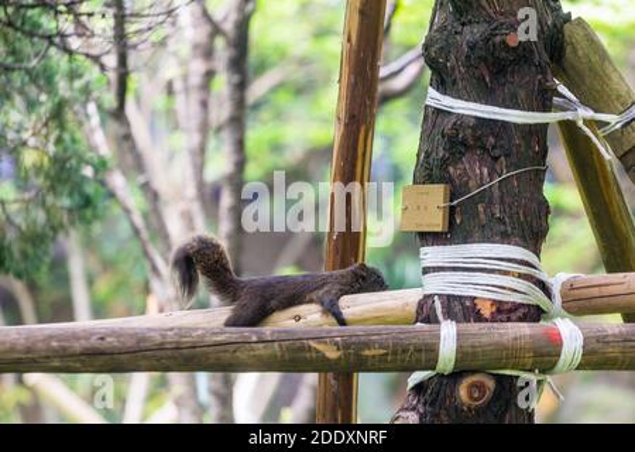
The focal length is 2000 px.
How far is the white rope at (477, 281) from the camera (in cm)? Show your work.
Opposite edges: (420, 264), (552, 285)
True span ≈ 28.6 cm
Span in the image = √((552 - 420)² + (285 - 264)²) = 134 px
Depth = focal length × true span / span in the image = 2000 × 28.6 / 134 = 426.9 cm
